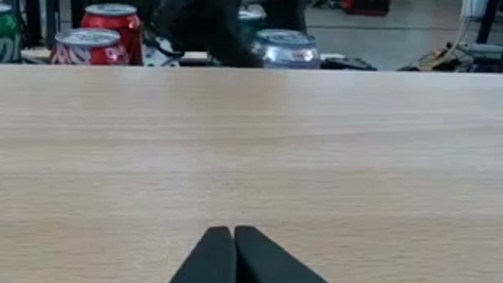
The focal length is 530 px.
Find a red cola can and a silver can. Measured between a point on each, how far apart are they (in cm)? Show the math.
Red cola can: at (114, 16), depth ≈ 53.7 cm
Silver can: at (283, 47), depth ≈ 49.2 cm
Difference in the image plane ≈ 17.0 cm
Depth difference = 53.7 - 49.2 = 4.5 cm
Straight-line distance = sqrt(difference in the image plane^2 + depth difference^2) = sqrt(17.0^2 + 4.5^2) = 17.6 cm
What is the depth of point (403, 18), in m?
5.02
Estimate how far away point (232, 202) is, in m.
0.15
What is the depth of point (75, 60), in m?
0.42
